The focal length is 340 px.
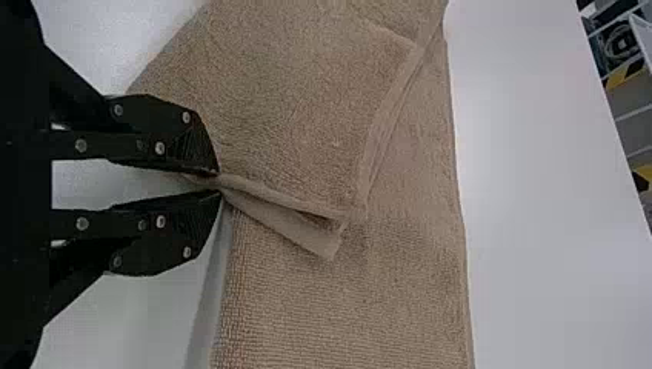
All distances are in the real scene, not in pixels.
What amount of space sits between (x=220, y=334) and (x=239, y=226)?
2.27 inches

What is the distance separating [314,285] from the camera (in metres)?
0.197

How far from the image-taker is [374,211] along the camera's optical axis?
0.230m

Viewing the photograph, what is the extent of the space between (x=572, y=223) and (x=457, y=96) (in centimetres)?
16.7

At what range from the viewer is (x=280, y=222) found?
0.200m

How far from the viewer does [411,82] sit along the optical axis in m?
0.290

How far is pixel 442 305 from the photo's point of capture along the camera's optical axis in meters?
0.225

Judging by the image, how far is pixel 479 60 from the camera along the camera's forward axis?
0.362m

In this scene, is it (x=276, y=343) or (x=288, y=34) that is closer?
(x=276, y=343)

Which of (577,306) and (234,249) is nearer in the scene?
(234,249)

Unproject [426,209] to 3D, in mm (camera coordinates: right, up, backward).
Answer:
(71, -20, -249)

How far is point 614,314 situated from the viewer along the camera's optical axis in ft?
0.970

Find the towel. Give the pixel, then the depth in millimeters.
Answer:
(308, 99), 239 millimeters

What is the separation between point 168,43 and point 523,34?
1.375 feet

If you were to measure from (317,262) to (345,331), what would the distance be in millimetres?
43

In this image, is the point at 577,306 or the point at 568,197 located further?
the point at 568,197

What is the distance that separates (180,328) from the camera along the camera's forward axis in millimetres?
168

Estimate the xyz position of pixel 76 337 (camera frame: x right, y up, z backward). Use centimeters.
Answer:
(-11.6, -7.0, -15.1)
